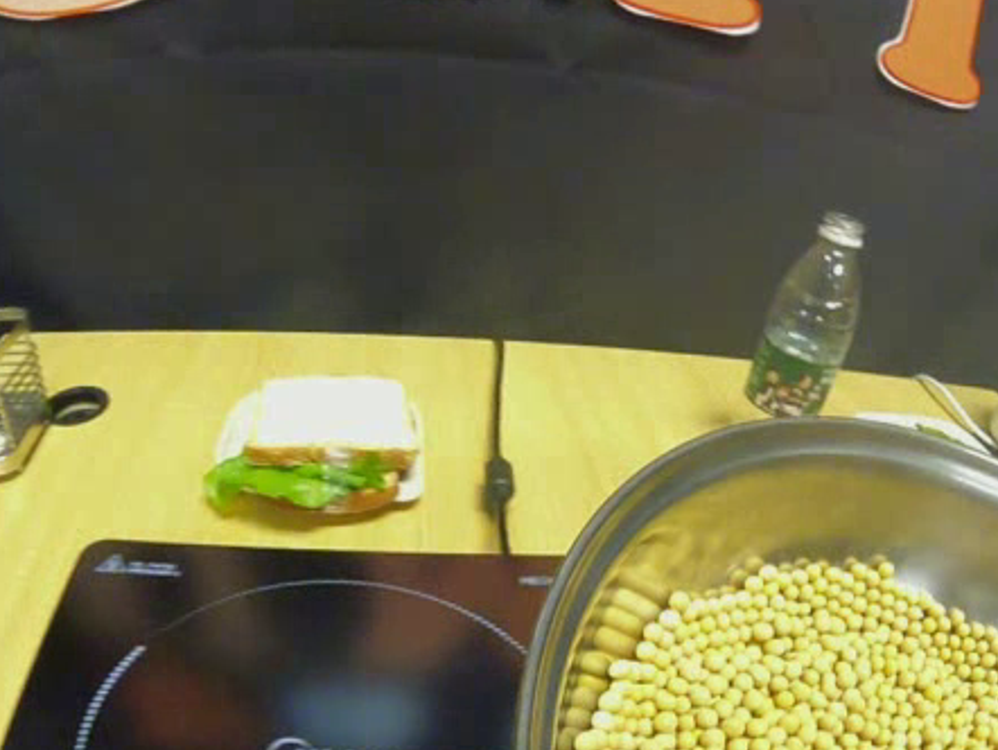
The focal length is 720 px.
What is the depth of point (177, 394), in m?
0.58
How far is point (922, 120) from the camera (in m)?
0.53
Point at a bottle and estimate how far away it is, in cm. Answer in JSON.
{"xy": [813, 312], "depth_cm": 45.3}
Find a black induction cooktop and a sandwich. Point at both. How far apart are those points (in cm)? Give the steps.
Black induction cooktop: pixel (251, 669), depth ≈ 29.4 cm
Sandwich: pixel (321, 459), depth ≈ 45.6 cm
Offset in the image plane ≈ 10.8 cm
Depth offset = 45.6 − 29.4 = 16.2 cm
Distance = √(offset in the image plane² + depth offset²) = √(10.8² + 16.2²) = 19.5 cm
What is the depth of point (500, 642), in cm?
31.9
